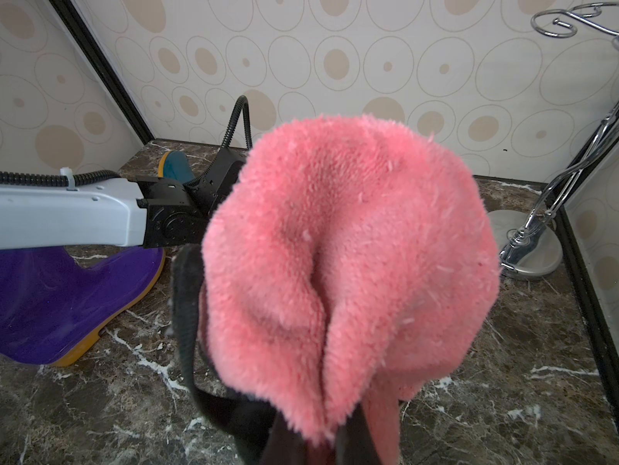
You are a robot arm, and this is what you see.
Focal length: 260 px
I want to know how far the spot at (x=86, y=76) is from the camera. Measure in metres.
0.728
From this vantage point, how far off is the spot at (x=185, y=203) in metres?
0.322
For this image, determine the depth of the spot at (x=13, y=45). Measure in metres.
0.594
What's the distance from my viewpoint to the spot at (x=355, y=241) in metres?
0.074
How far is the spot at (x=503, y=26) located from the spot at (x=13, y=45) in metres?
1.001
